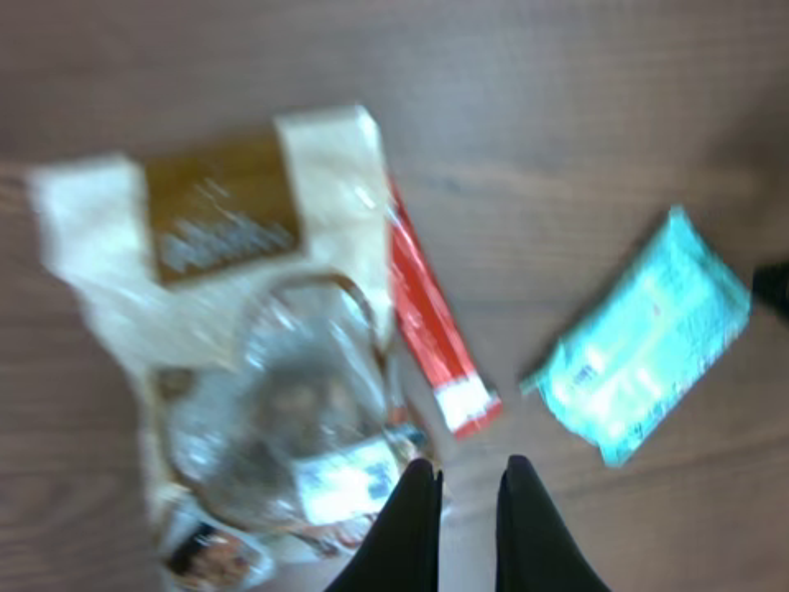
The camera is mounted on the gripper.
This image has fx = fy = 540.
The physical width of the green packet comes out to 7.0 cm.
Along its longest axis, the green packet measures 12.6 cm.
